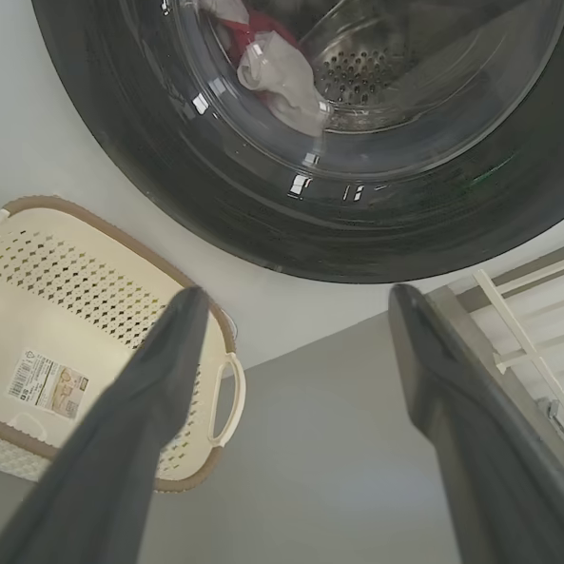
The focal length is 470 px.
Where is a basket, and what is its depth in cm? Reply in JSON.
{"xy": [53, 295], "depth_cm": 55.1}
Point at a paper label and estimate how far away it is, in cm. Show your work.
Pixel: (49, 385)
Edge pixels: (39, 407), (57, 362)
Span in pixels = sqrt((57 - 39)^2 + (407 - 362)^2) = 48 px
Physical span: about 5.2 cm
Distance from the camera = focal length * physical span / span in pixels = 470 * 5.2 / 48 = 50.9 cm
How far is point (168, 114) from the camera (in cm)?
39.7
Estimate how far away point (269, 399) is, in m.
0.811
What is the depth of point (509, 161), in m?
0.385
